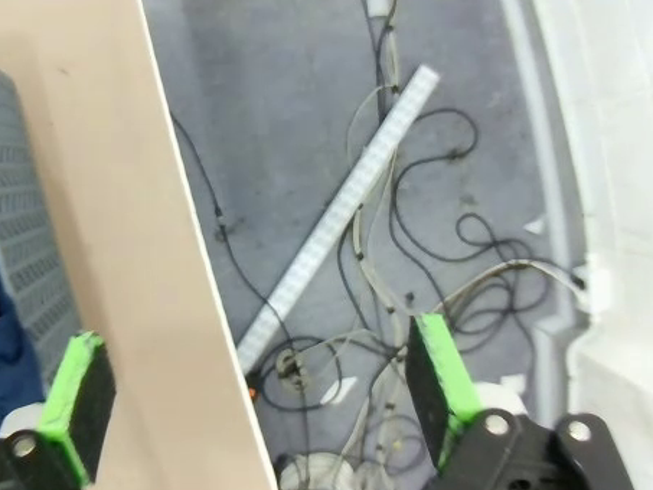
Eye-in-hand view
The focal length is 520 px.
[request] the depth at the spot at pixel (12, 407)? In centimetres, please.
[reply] 28.0 cm
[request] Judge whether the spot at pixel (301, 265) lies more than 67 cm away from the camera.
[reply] Yes
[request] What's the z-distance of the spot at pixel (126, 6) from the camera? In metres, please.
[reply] 0.381 m
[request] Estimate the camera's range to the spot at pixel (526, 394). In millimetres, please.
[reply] 1553 mm
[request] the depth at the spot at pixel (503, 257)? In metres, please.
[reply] 1.465 m
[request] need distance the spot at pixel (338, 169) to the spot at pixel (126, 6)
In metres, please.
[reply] 0.977 m
